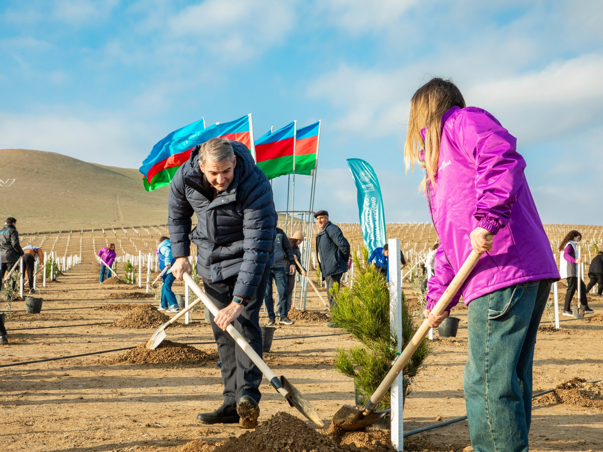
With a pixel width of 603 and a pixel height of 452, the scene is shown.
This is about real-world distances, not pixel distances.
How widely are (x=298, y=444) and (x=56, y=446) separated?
68.2 inches

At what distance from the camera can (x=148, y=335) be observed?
8403 millimetres

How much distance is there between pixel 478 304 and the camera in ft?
7.27

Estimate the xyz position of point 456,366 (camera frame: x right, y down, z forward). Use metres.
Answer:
(1.91, 1.73, 6.24)

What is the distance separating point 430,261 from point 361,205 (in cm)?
311

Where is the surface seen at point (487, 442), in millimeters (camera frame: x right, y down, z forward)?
(799, 928, 2170)

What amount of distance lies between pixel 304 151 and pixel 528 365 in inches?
387

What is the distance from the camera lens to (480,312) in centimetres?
219

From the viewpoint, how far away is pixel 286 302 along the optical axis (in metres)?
10.1

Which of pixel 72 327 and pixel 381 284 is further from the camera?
pixel 72 327

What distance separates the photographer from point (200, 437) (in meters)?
3.29

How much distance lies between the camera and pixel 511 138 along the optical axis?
2.16m

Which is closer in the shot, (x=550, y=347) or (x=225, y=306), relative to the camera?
(x=225, y=306)

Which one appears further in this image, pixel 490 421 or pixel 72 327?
pixel 72 327

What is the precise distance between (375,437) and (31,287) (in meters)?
15.5

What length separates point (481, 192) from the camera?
6.90 ft

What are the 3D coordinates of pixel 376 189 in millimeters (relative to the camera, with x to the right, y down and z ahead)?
(1537, -755, 10406)

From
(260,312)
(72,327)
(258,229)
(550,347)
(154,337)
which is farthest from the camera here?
(260,312)

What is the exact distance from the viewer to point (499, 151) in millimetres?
2101

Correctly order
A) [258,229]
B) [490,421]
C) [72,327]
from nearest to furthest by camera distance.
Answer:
[490,421] < [258,229] < [72,327]

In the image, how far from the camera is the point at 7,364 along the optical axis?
18.3 ft

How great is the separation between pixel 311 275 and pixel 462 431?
89.0ft

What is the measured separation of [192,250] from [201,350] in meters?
36.5
